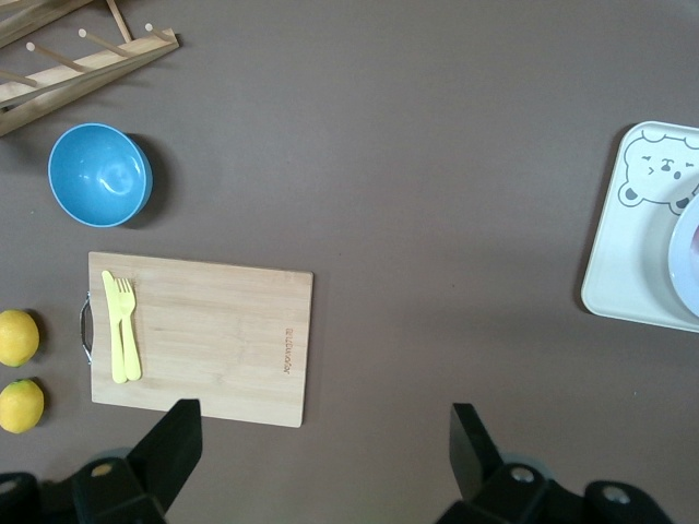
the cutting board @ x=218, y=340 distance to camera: 61.9 centimetres.
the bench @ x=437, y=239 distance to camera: 59.3 centimetres.
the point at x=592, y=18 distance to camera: 53.8 centimetres.
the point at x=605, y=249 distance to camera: 58.0 centimetres.
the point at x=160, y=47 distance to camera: 55.0 centimetres.
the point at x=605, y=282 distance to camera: 58.7 centimetres.
